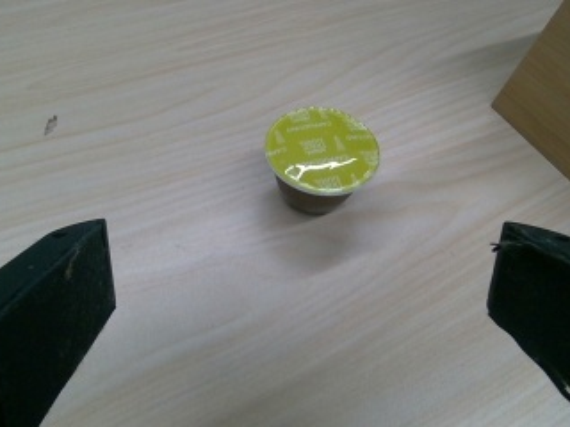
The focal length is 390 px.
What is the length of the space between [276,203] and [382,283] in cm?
6.5

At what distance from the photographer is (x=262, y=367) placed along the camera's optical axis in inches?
6.13

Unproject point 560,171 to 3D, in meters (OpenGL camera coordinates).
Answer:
(0.159, 0.024, -0.230)

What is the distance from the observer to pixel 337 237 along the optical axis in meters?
0.19

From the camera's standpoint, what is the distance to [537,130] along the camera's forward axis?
9.21 inches

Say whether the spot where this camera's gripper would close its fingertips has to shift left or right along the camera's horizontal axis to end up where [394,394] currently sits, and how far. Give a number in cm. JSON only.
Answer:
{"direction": "right", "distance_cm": 3.9}

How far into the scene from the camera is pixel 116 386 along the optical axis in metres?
0.15

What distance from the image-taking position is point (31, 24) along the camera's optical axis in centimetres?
26.9

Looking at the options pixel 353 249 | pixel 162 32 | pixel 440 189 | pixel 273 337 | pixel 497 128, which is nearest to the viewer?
pixel 273 337

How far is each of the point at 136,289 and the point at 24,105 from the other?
14.6 centimetres

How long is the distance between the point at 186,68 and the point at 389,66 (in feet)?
0.46

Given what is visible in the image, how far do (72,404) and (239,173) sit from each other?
0.425 feet

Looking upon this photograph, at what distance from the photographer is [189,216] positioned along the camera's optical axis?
192 mm

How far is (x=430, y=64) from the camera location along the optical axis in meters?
0.28

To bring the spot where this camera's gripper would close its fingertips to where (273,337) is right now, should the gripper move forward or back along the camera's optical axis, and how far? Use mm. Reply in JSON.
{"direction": "forward", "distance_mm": 50}

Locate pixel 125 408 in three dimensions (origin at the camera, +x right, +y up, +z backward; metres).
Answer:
(-0.061, -0.074, -0.143)

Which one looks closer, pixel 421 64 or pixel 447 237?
pixel 447 237

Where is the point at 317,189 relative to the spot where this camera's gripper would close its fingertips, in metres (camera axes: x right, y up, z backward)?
(0.009, 0.017, -0.052)

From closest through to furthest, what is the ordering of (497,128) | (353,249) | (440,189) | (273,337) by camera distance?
(273,337) → (353,249) → (440,189) → (497,128)

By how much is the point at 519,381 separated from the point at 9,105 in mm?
301

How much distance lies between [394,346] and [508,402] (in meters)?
0.05

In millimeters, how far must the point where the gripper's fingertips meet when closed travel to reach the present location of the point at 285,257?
73

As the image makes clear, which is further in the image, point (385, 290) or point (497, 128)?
point (497, 128)

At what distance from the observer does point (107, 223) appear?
18.6cm

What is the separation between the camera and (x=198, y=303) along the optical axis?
0.17 metres

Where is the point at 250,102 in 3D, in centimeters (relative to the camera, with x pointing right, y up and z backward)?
(-2.2, 7.0, -24.2)

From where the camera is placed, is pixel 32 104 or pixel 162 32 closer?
pixel 32 104
